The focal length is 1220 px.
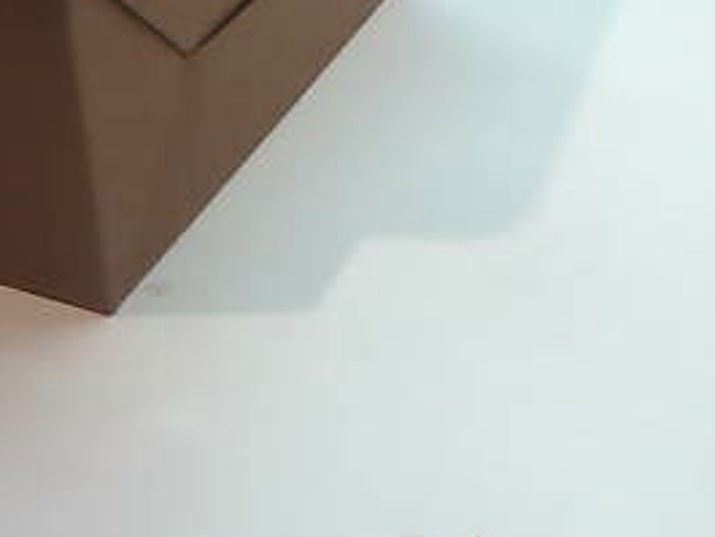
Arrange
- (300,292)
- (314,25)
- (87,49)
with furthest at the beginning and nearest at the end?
(314,25) → (300,292) → (87,49)

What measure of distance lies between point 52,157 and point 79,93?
20 mm

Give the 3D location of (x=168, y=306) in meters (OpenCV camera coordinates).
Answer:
(-0.042, 0.008, 0.296)

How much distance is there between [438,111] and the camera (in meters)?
0.352

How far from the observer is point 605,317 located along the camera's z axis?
29.2cm

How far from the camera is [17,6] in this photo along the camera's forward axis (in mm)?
243

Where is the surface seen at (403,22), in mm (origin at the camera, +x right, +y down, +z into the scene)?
(14, -77, 387)

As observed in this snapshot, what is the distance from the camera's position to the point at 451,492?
257 mm

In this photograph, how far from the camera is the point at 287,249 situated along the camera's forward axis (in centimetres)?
31.0

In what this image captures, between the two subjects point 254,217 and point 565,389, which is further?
point 254,217

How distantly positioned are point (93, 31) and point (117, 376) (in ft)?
0.251

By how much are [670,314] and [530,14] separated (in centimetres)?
13.8

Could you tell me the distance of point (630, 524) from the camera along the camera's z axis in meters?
0.250

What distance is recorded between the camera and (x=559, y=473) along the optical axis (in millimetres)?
260

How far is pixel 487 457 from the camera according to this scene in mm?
264

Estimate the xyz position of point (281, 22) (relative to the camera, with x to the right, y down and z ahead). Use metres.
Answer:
(-0.020, -0.065, 0.327)

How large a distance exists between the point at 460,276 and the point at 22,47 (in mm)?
113

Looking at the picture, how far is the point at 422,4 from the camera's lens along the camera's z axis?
1.297 feet

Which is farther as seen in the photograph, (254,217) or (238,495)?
(254,217)

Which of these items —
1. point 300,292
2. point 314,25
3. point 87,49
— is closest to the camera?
point 87,49

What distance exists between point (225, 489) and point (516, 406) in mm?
63

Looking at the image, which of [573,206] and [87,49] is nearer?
[87,49]

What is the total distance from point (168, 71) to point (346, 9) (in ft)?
0.323
